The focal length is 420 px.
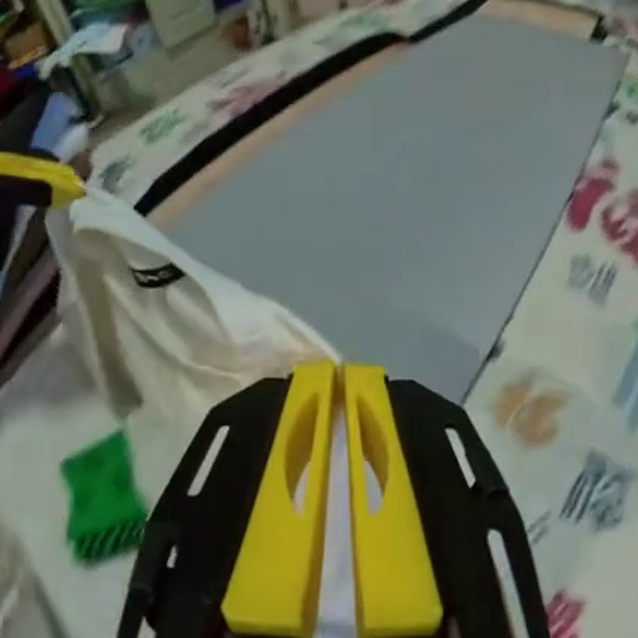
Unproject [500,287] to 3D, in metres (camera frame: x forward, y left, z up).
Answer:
(0.590, -0.266, 0.052)

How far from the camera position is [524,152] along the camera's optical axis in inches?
30.69

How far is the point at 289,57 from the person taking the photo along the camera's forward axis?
126.2 centimetres

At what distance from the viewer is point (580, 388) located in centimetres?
48.3

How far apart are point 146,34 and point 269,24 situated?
99.4cm

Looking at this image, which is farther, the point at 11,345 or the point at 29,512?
the point at 11,345

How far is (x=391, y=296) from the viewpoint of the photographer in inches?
23.97

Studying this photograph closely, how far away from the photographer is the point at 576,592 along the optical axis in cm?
34.7

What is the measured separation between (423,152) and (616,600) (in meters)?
0.812

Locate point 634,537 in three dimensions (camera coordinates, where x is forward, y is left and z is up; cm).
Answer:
(36.4, -37.3, -24.3)

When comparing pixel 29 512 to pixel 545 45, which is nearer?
pixel 29 512

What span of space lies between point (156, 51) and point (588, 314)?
12.100 feet

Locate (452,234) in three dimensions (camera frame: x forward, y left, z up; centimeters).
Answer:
(66.5, -21.5, 14.2)

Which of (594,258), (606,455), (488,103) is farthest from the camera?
(488,103)

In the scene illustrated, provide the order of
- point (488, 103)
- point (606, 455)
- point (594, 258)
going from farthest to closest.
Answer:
point (488, 103), point (594, 258), point (606, 455)

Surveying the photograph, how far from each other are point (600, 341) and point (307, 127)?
746 mm

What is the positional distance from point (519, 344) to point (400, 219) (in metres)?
0.293

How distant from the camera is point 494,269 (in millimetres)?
611

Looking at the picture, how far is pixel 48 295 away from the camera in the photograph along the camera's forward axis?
0.780 metres

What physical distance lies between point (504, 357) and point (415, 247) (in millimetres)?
230

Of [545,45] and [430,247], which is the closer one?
[430,247]

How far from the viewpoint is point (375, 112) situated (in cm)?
92.8

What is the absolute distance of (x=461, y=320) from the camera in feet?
1.863
